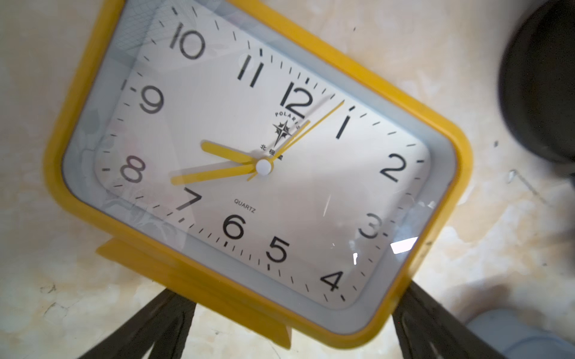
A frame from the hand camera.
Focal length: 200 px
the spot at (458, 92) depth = 0.109 m.
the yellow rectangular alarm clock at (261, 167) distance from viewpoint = 0.088 m.
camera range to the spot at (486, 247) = 0.121 m.
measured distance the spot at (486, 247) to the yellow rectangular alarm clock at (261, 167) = 0.142 m.
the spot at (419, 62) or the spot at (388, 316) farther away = The spot at (419, 62).
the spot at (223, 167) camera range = 0.088 m.
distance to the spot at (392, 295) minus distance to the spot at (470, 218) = -0.041 m.
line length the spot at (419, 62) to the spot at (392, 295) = 0.108 m.
